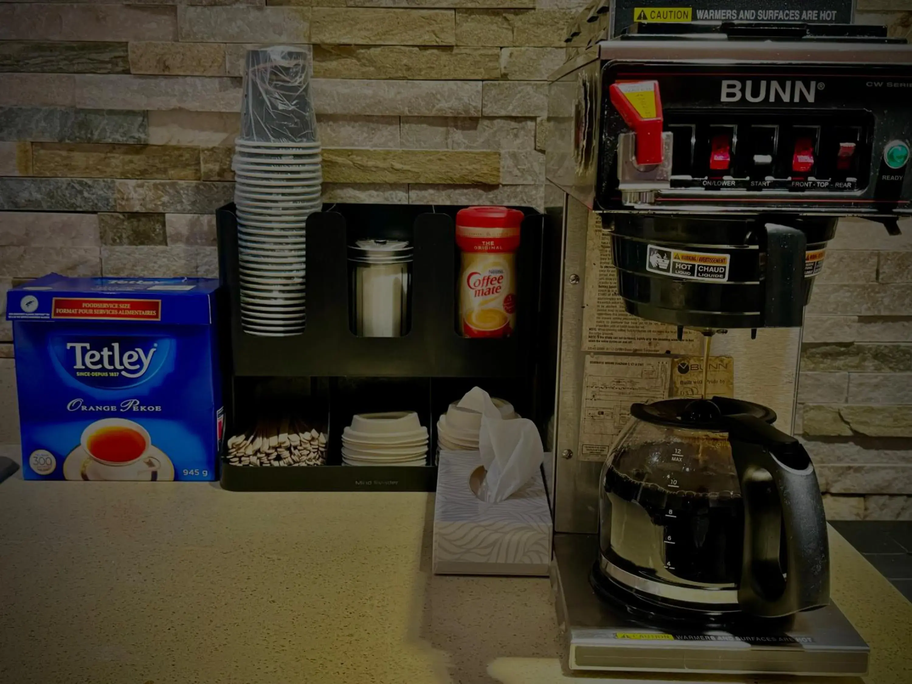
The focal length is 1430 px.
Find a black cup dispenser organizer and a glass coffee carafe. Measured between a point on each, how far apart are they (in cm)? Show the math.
Black cup dispenser organizer: pixel (375, 360), depth ≈ 134.0 cm
Glass coffee carafe: pixel (711, 513), depth ≈ 104.9 cm
Difference in the image plane ≈ 28.4 cm
Depth difference = 134.0 - 104.9 = 29.1 cm
Total distance = √(difference in the image plane² + depth difference²) = √(28.4² + 29.1²) = 40.7 cm
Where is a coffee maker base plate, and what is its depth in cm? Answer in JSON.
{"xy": [690, 641], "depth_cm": 104.3}
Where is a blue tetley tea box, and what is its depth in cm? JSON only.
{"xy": [118, 378], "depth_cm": 133.5}
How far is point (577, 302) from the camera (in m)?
1.181
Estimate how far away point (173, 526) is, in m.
1.264
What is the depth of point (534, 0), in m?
1.410
